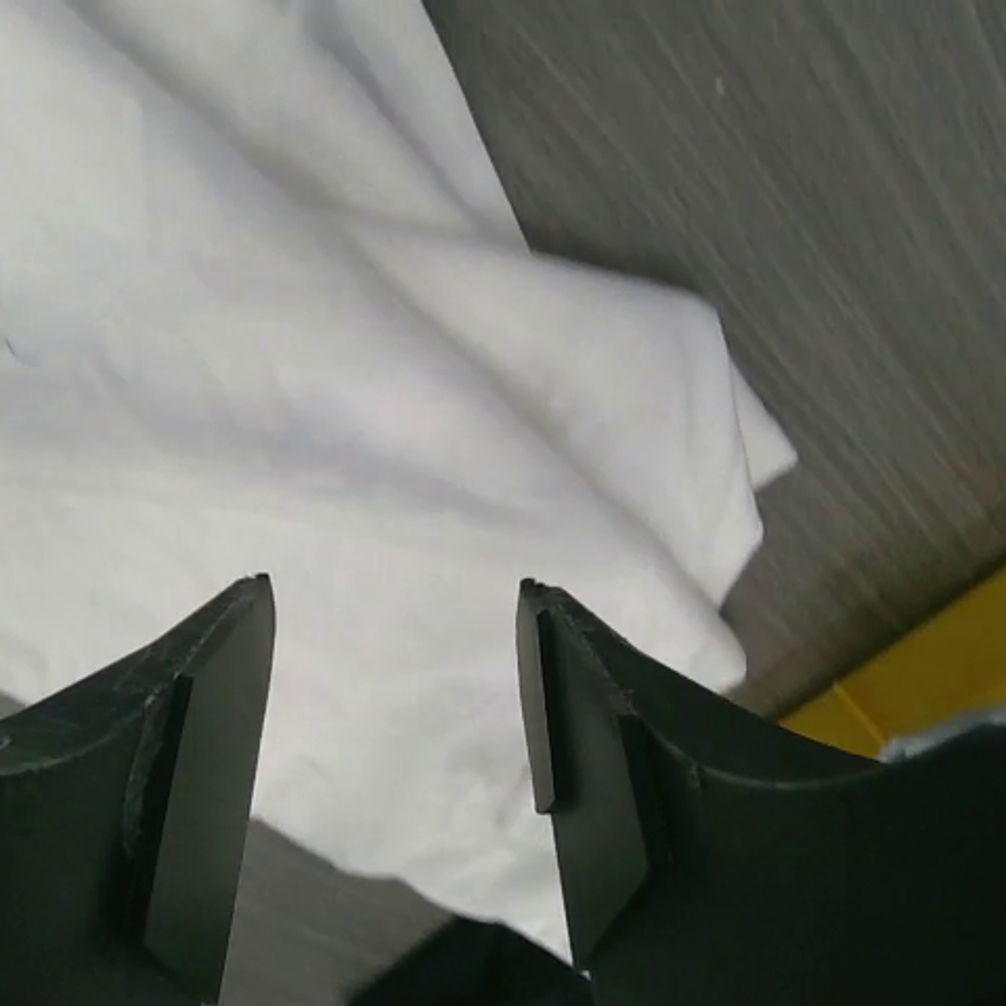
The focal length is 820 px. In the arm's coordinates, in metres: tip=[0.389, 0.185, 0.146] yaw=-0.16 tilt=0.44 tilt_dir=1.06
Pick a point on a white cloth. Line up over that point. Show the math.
White cloth: pixel (143, 302)
Where the gripper would land: (351, 414)
Offset right in the image ≈ -0.053 m
Offset up in the image ≈ 0.034 m
Image right, in the arm's axes = (cos(yaw), sin(yaw)) = (cos(-0.16), sin(-0.16)) = (0.987, -0.159)
Image up, in the arm's axes = (-sin(yaw), cos(yaw)) = (0.159, 0.987)
Move = offset right × image right + offset up × image up = -0.053 × (0.987, -0.159) + 0.034 × (0.159, 0.987) = (-0.047, 0.042) m
Target = tip + move = (0.389, 0.185) + (-0.047, 0.042) = (0.342, 0.227) m
Distance to move = √((-0.047)² + 0.042²) = 0.063 m
Lined up before the move (within 0.02 m)? 0.063 ≥ 0.02, so no
